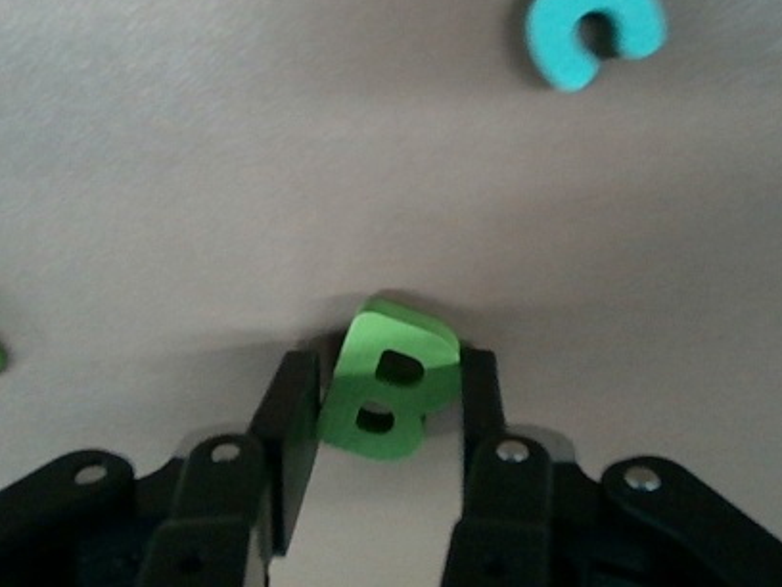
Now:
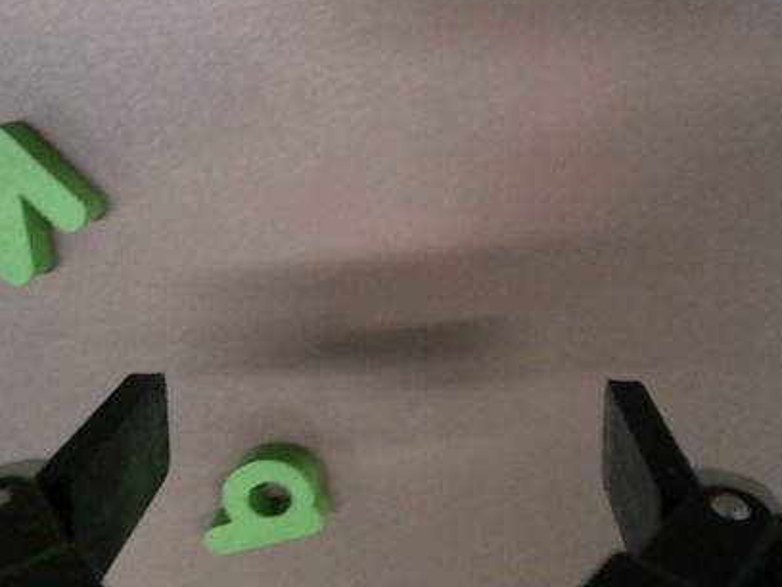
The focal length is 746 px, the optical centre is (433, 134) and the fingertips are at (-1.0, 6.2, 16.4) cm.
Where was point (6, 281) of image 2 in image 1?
out of view
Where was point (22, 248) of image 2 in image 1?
out of view
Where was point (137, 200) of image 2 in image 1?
[40, 355]
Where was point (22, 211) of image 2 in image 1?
out of view
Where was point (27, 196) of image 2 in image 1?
out of view
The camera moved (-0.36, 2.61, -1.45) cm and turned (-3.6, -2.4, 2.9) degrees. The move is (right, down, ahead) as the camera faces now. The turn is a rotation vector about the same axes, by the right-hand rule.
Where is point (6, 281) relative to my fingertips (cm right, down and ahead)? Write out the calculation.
In image 1: out of view, so can't triangulate
Depth by eye: about 18.7 cm
Right of the camera = (x - centre x) * depth / focal length = (6 - 433) * 18.7 / 746 = -10.7 cm
Down from the camera = (y - centre y) * depth / focal length = (281 - 134) * 18.7 / 746 = 3.7 cm
Offset = (right, down, depth) - fingertips = (-10.7, 3.7, 18.7) - (-1.0, 6.2, 16.4) = (-9.7, -2.5, 2.3) cm
If I closed now, would that point be between the fingertips? no
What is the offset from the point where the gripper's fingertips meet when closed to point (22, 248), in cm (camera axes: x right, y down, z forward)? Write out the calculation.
In image 1: out of view, so can't triangulate
Depth by eye: about 17.8 cm
Right of the camera = (x - centre x) * depth / focal length = (22 - 433) * 17.8 / 746 = -9.8 cm
Down from the camera = (y - centre y) * depth / focal length = (248 - 134) * 17.8 / 746 = 2.7 cm
Offset = (right, down, depth) - fingertips = (-9.8, 2.7, 17.8) - (-1.0, 6.2, 16.4) = (-8.8, -3.5, 1.4) cm
If I closed now, would that point be between the fingertips? no
